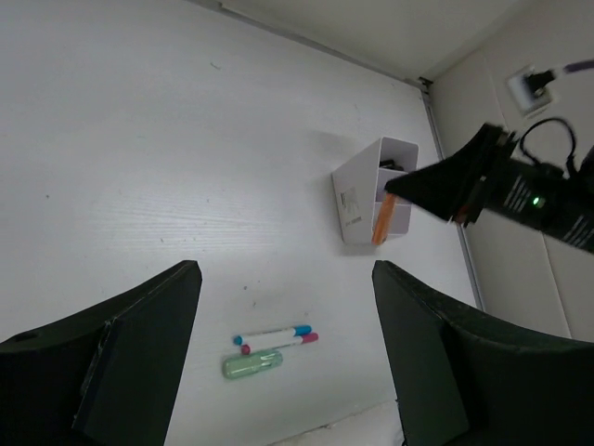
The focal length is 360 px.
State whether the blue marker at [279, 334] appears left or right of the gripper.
Left

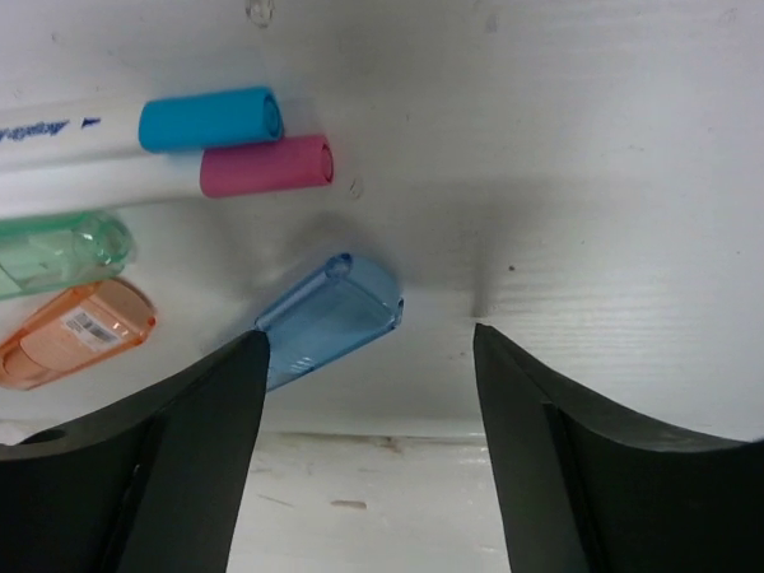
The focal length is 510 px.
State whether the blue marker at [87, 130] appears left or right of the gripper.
Left

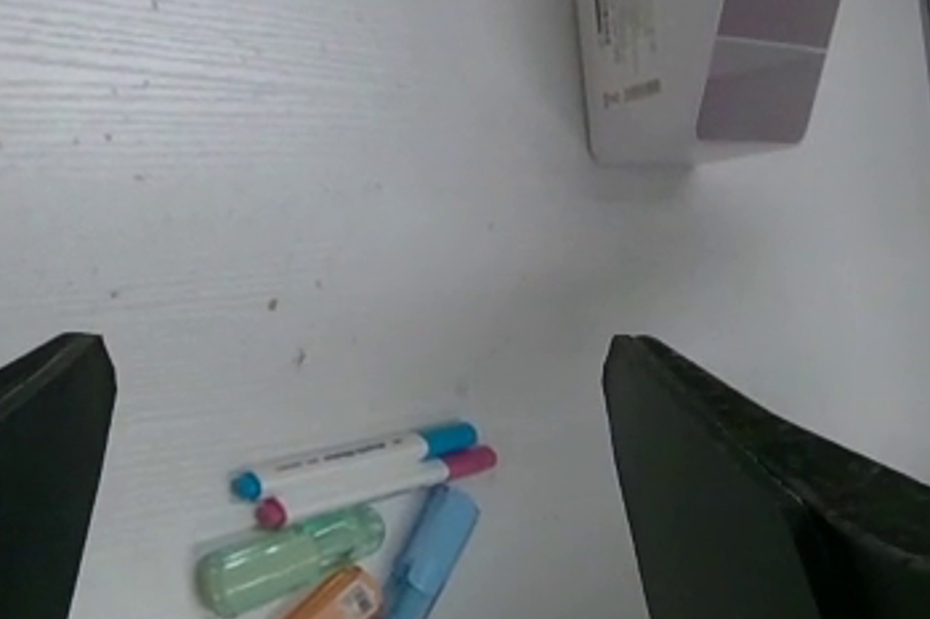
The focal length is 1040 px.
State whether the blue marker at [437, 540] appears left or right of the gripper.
Right

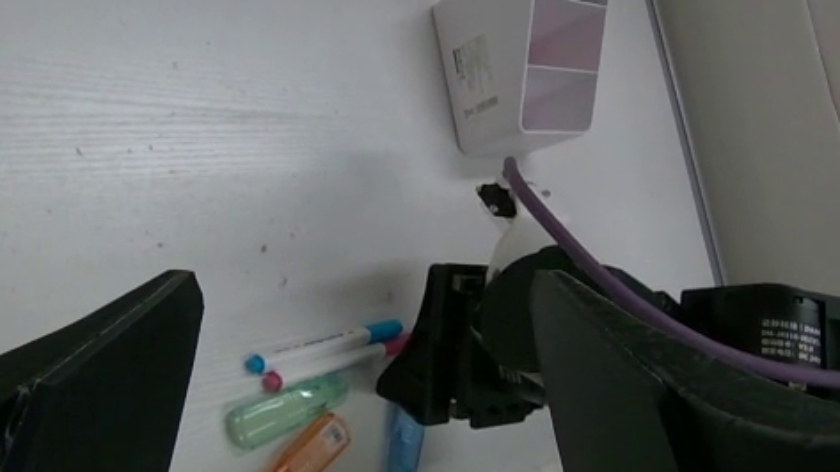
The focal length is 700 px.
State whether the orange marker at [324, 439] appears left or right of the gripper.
Left

